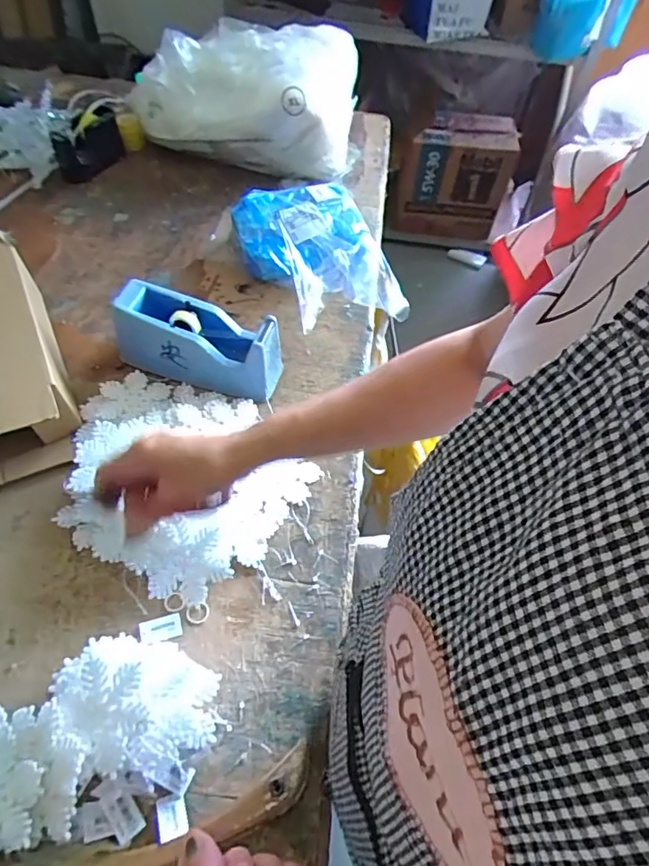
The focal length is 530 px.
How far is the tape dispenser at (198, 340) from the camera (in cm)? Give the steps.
Edges: (112, 318), (283, 365)
Actual size ≈ 22.4 cm
Size in pixels = √((283 − 112)² + (365 − 318)²) = 177 px
Distance = focal length × actual size ÷ size in pixels = 530 × 22.4 ÷ 177 = 67.1 cm
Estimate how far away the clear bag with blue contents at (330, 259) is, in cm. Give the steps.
Edges: (231, 210), (405, 319)
Actual size ≈ 30.5 cm
Size in pixels = √((405 − 231)² + (319 − 210)²) = 205 px
Distance = focal length × actual size ÷ size in pixels = 530 × 30.5 ÷ 205 = 78.9 cm
